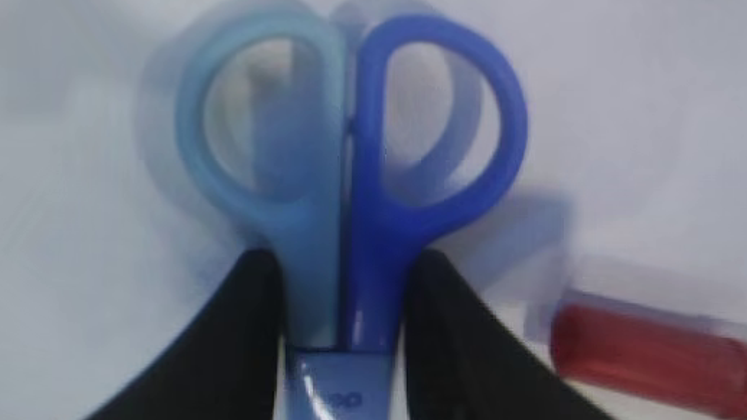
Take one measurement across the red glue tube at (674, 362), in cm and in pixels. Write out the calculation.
Physical span ~ 1.3 cm
Edge pixels: (665, 402), (682, 327)
Span in the image = sqrt((682 - 665)**2 + (402 - 327)**2) = 77 px
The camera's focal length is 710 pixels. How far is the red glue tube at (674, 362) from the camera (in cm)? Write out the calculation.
Distance from the camera = focal length * physical span / span in the image = 710 * 1.3 / 77 = 12.0 cm
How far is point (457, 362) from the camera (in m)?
0.083
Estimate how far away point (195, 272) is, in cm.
12.1
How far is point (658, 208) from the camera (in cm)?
12.4
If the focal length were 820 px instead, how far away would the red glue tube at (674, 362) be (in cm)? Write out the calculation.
Distance from the camera = focal length * physical span / span in the image = 820 * 1.3 / 77 = 13.8 cm
